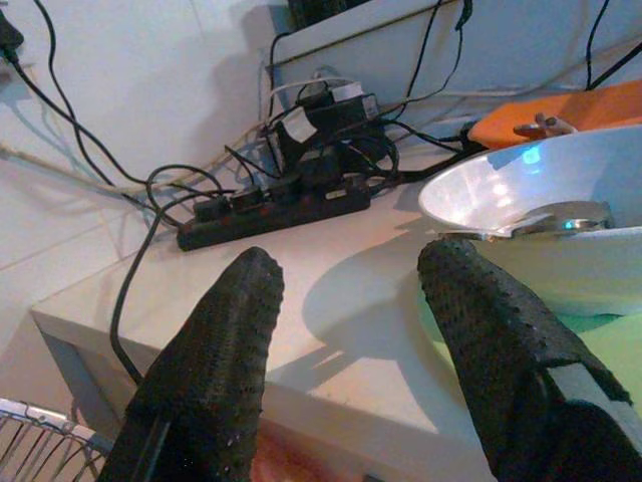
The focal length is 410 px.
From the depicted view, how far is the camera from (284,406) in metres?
0.236

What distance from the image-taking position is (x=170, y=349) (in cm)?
6.8

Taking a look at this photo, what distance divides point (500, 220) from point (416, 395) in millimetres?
123

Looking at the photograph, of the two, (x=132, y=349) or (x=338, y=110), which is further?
(x=338, y=110)

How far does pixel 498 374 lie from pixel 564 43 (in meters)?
0.587

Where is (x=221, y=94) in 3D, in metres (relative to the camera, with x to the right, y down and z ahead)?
(-0.174, -0.259, 0.696)

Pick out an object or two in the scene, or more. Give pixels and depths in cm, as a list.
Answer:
- white bowl [522, 191]: 26.0 cm

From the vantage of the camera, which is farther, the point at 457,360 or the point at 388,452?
the point at 388,452

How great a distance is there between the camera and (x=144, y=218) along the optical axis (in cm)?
59.4

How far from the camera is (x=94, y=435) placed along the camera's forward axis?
9.80 inches

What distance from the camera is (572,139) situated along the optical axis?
0.840ft

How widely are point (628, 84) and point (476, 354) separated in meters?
0.474

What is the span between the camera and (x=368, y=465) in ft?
0.695

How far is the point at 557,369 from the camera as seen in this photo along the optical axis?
0.194 ft

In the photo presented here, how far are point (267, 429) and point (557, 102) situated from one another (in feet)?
1.457

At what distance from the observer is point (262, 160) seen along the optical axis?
744 mm

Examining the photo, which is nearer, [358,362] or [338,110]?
[358,362]

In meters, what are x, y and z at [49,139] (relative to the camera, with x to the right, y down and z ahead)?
(-0.336, -0.131, 0.495)
